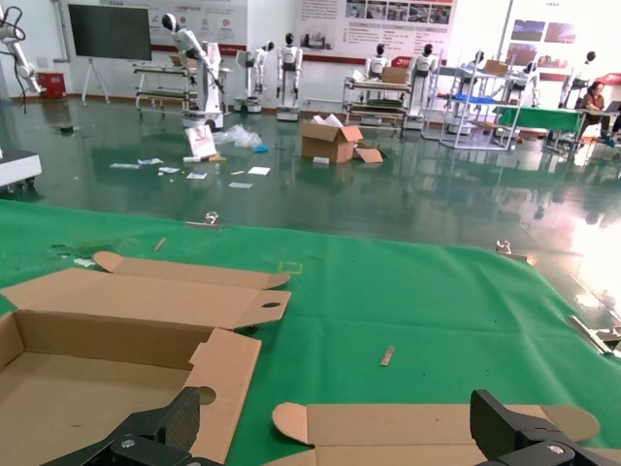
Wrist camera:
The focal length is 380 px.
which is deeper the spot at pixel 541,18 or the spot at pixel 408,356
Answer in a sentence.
The spot at pixel 541,18 is further.
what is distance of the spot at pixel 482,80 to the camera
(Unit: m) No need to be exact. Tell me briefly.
Around 4.8 m.
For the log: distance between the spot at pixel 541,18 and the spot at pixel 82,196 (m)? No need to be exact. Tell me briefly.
Around 5.9 m.
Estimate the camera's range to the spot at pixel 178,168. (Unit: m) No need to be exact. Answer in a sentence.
The depth is 3.6 m.
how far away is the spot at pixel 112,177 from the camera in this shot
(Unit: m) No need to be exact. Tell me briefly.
Somewhere near 3.2 m.
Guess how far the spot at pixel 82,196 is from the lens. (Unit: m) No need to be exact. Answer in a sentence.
The depth is 2.8 m.
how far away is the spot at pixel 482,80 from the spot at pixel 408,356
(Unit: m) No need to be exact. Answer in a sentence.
I'd say 5.2 m.
